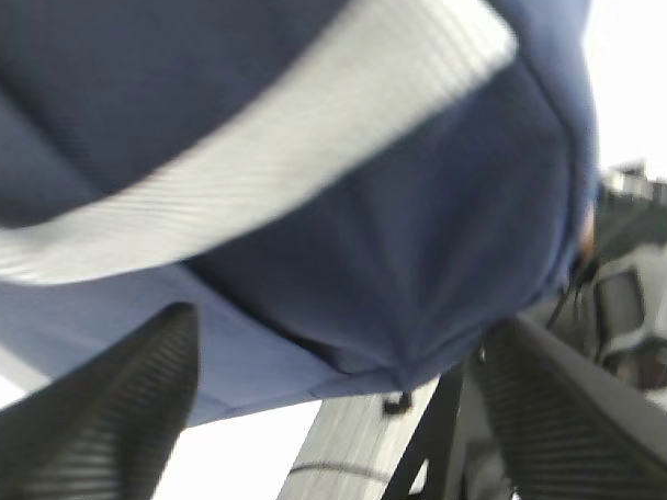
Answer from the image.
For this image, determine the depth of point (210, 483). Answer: 26.1 centimeters
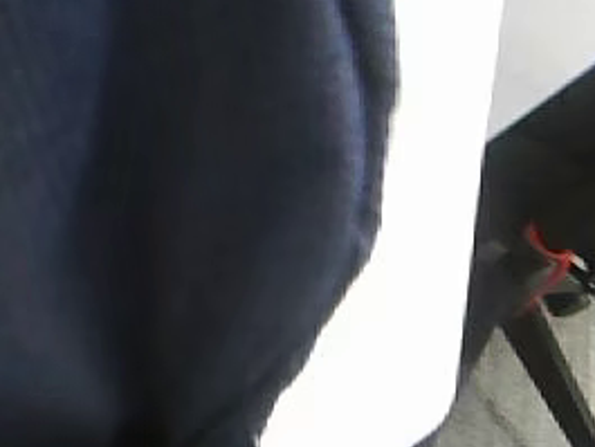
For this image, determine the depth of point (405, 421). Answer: 35.4 centimeters
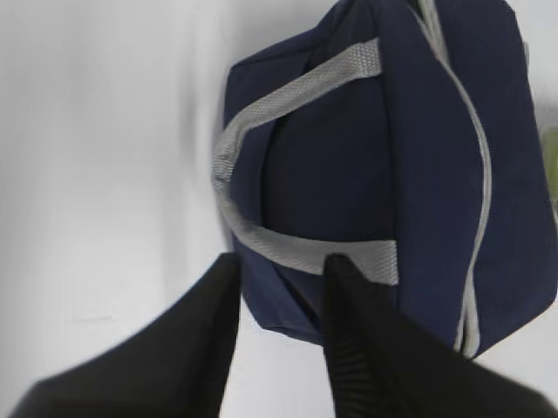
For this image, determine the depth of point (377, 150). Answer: 21.2 centimeters
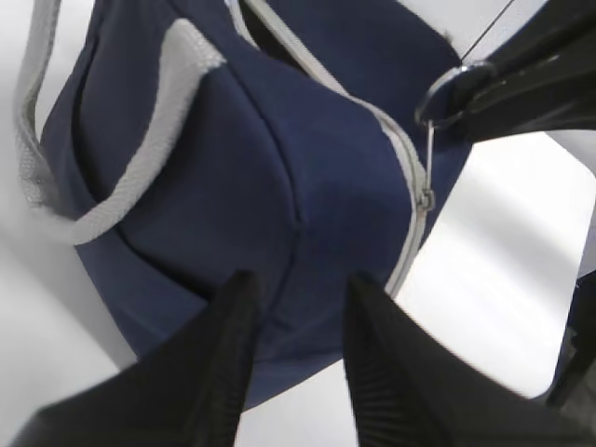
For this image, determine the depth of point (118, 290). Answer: 24.5 centimeters
